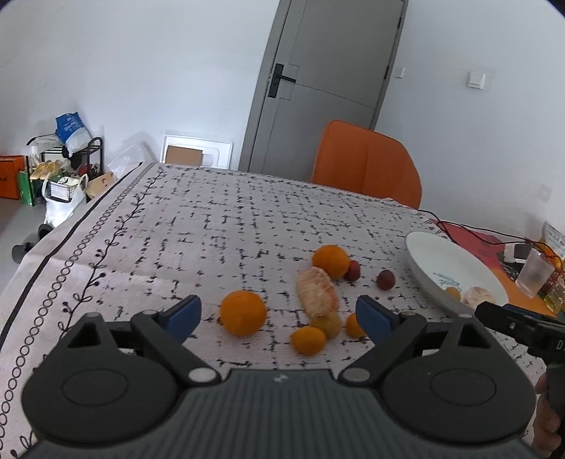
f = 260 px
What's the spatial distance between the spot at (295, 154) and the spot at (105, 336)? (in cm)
Roughly 181.0 centimeters.
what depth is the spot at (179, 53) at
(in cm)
I'd estimate 127.6 centimeters.
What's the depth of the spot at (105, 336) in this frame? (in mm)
It's about 67 millimeters away.
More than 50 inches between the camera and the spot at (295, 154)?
Yes
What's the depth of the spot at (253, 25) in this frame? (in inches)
Around 49.6 inches.
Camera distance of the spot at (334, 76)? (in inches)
59.4 inches from the camera.
